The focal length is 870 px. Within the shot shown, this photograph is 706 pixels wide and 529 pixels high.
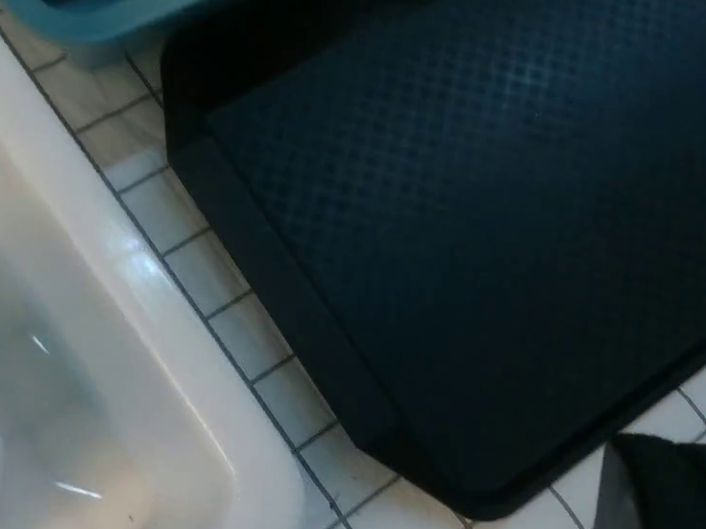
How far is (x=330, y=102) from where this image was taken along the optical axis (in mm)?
471

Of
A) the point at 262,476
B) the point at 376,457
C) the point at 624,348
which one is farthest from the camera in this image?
the point at 624,348

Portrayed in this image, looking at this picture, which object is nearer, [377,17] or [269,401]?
[269,401]

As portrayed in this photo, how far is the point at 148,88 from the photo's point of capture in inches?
17.58

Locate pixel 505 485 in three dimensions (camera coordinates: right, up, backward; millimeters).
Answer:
(75, -109, -429)

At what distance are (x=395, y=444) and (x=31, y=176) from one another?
8.20 inches

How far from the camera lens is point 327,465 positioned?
41.3cm

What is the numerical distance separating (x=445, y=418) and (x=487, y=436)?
0.077ft

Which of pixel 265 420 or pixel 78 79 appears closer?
pixel 265 420

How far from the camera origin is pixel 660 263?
49.4 centimetres

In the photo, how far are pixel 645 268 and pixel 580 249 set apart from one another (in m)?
0.040

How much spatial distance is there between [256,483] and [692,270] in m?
0.328

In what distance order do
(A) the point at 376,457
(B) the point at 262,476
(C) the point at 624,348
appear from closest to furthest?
(B) the point at 262,476
(A) the point at 376,457
(C) the point at 624,348

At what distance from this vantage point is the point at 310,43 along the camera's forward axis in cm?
47.9

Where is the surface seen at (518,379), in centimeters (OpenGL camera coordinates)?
(8.6, -6.0, -44.9)

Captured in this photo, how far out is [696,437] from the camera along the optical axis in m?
0.470

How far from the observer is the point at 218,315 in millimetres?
423

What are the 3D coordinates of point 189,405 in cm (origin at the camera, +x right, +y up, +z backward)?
(-5.1, -4.4, -26.8)

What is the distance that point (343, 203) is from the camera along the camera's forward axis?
45.6cm

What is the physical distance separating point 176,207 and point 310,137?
83mm

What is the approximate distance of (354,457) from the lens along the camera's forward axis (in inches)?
16.47

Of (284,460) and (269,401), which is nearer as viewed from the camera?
(284,460)

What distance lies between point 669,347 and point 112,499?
0.990 feet
